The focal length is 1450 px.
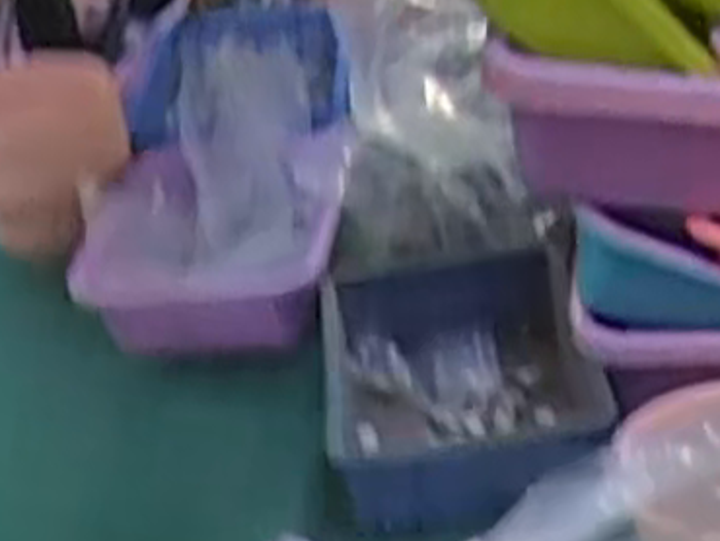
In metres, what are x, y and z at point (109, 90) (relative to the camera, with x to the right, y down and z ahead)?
(-0.221, -0.159, 1.319)

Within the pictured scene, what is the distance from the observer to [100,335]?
1.153 meters

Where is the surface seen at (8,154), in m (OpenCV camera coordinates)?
(-0.281, -0.092, 1.194)

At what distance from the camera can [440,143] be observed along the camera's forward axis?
1.020 meters

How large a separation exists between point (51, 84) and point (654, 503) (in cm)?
73.8

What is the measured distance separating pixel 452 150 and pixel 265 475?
0.857 ft

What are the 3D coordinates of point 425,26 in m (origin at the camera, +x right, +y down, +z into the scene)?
(0.048, -0.176, 1.065)

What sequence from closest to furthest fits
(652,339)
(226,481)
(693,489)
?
(693,489)
(652,339)
(226,481)

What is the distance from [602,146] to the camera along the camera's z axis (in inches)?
31.21

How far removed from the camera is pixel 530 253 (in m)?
1.030

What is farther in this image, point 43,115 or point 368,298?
point 43,115

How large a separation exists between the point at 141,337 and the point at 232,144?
0.199 meters

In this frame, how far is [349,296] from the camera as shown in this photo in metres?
1.036

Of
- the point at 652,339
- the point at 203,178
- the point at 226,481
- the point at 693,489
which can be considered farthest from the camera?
the point at 203,178

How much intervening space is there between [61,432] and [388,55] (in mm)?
369

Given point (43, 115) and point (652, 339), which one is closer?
point (652, 339)

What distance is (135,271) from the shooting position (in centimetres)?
106.5

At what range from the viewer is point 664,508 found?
661mm

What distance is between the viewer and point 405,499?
0.874 metres

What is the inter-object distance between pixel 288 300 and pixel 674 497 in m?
0.427

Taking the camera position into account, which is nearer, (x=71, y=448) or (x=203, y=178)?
(x=71, y=448)

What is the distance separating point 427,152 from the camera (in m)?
1.035

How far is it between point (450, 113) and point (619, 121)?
248 millimetres
